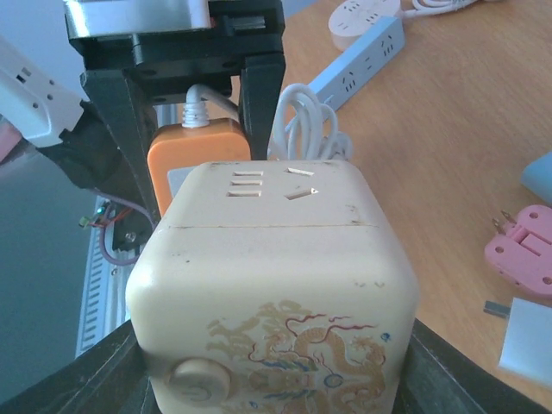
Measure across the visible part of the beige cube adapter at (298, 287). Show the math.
True span: about 5.7 cm
Edges: (127, 287), (417, 287)
Span in the image = 417 - 127 = 290 px
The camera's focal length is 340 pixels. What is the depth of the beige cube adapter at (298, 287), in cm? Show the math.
Depth = focal length * true span / span in the image = 340 * 5.7 / 290 = 6.7 cm
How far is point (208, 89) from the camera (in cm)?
17.9
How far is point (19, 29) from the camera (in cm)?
59.6
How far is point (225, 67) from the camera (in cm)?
16.9
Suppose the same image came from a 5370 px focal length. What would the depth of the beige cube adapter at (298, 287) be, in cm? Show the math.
Depth = focal length * true span / span in the image = 5370 * 5.7 / 290 = 105.5 cm
